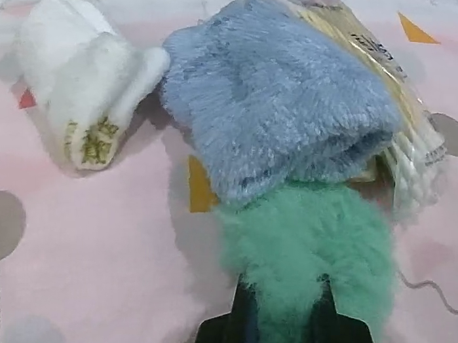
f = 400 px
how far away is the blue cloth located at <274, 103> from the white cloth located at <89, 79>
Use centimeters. Close to 7.5 cm.
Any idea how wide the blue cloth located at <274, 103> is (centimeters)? I'd say 6.1 cm.
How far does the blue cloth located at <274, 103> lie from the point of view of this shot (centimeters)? Approximately 12.6 cm.
